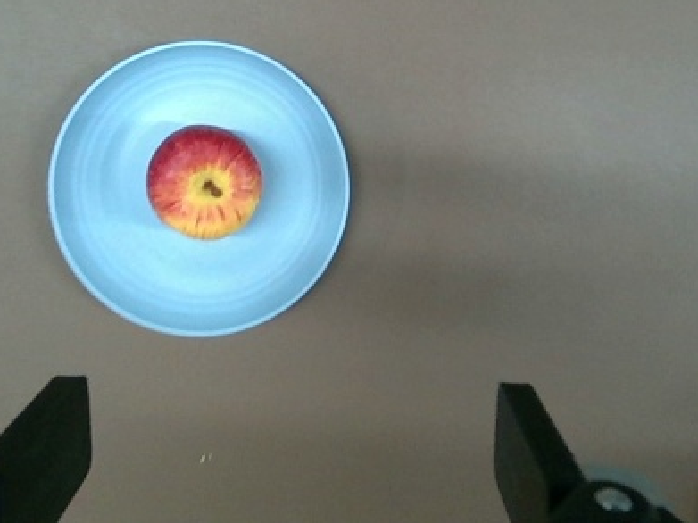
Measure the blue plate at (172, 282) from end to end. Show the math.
Physical size ≈ 19.9 cm
Edge pixels: (49, 188), (349, 188)
Size in the image = 349 - 49 = 300 px
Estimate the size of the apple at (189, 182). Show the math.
Physical size ≈ 6.9 cm
Edge pixels: (147, 182), (261, 182)
Size in the image = 261 - 147 = 114 px
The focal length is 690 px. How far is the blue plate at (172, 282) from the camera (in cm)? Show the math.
Depth = focal length · physical size / size in the image = 690 · 19.9 / 300 = 45.8 cm
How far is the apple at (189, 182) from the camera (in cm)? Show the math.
Depth = focal length · physical size / size in the image = 690 · 6.9 / 114 = 41.8 cm
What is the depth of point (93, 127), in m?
0.462
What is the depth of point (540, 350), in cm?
53.1
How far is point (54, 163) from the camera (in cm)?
44.8
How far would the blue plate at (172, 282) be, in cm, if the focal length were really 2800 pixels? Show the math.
Depth = focal length · physical size / size in the image = 2800 · 19.9 / 300 = 185.7 cm
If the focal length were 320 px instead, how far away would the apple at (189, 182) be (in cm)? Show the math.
Depth = focal length · physical size / size in the image = 320 · 6.9 / 114 = 19.4 cm
